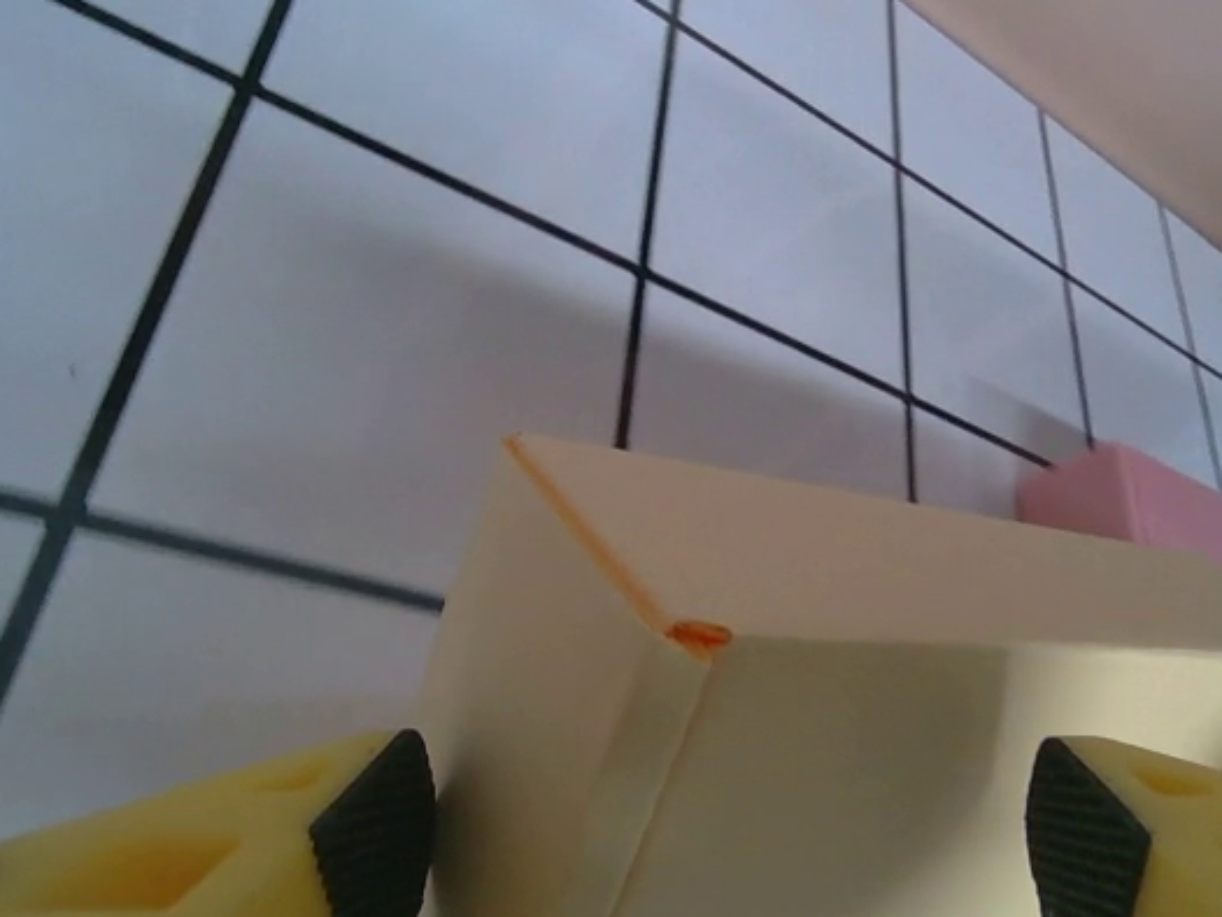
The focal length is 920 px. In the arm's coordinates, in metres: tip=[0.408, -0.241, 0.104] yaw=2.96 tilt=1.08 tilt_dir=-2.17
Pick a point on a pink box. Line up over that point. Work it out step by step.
Pink box: at (1113, 494)
Where the gripper would land: (733, 778)
Offset right in the picture: about 0.188 m
Offset up in the picture: about 0.103 m
Picture right, in the arm's axes = (cos(yaw), sin(yaw)) = (cos(2.96), sin(2.96)) = (-0.984, 0.181)
Picture up, in the arm's axes = (-sin(yaw), cos(yaw)) = (-0.181, -0.984)
Move = offset right * picture right + offset up * picture up = 0.188 * (-0.984, 0.181) + 0.103 * (-0.181, -0.984) = (-0.204, -0.067) m
Goal = tip + move = (0.408, -0.241) + (-0.204, -0.067) = (0.204, -0.308) m
Length of the move = sqrt((-0.204)^2 + (-0.067)^2) = 0.215 m
Already lined up (within 0.02 m)? 0.215 >= 0.02, so no
